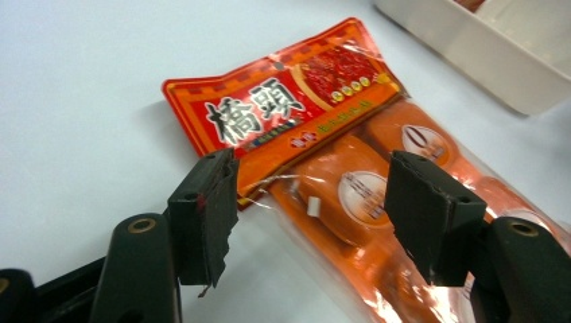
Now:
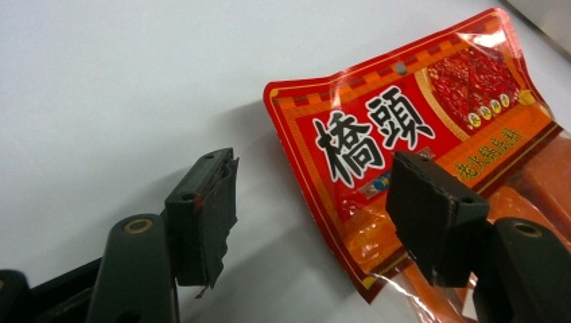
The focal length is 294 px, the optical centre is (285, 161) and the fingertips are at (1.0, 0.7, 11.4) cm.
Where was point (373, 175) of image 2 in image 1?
[253, 137]
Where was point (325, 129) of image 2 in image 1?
[216, 109]
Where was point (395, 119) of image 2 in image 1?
[272, 99]
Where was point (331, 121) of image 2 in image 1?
[222, 104]
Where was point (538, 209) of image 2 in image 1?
[373, 149]
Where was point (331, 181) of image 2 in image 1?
[220, 142]
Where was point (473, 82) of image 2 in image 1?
[337, 71]
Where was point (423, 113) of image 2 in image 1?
[295, 94]
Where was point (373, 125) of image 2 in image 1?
[254, 105]
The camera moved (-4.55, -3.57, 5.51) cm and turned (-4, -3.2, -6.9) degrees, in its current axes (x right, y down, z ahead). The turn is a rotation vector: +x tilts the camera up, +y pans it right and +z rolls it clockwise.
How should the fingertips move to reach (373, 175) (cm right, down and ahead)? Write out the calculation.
Match in image 1: (253, 137)
Lens distortion: small
Corrected for the turn = (253, 137) rotated by (4, 3.2, 6.9) degrees = (274, 114)
Shift in x = 274 - 373 = -99 px
Pixels from centre = 274 - 285 = -11 px
Depth = (focal length × move right - pixels from centre × move ahead) / shift = (294 × (-4.55) - (-11) × 5.51) / (-99) = (-1337.7 - (-60.61)) / (-99) = -1277.09 / (-99) = 12.9 cm
Right of the camera = (x - centre x) × depth / focal length = (373 - 285) × 12.9 / 294 = 3.9 cm
Down from the camera = (y - centre y) × depth / focal length = (175 - 161) × 12.9 / 294 = 0.6 cm
From the fingertips = (right, down, depth) - fingertips = (3.9, 0.6, 12.9) - (1.0, 0.7, 11.4) = (2.9, -0.1, 1.5) cm
Would closing now pinch that exact spot? no
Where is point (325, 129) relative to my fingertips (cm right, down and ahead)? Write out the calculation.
Match in image 1: (216, 109)
Lens distortion: small
Corrected for the turn = (216, 109) rotated by (4, 3.2, 6.9) degrees = (240, 81)
Shift in x = 240 - 325 = -85 px
Pixels from centre = 240 - 285 = -45 px
Depth = (focal length × move right - pixels from centre × move ahead) / shift = (294 × (-4.55) - (-45) × 5.51) / (-85) = (-1337.7 - (-247.95)) / (-85) = -1089.75 / (-85) = 12.8 cm
Right of the camera = (x - centre x) × depth / focal length = (325 - 285) × 12.8 / 294 = 1.7 cm
Down from the camera = (y - centre y) × depth / focal length = (129 - 161) × 12.8 / 294 = -1.4 cm
From the fingertips = (right, down, depth) - fingertips = (1.7, -1.4, 12.8) - (1.0, 0.7, 11.4) = (0.7, -2.1, 1.4) cm
Would closing now pinch that exact spot? no
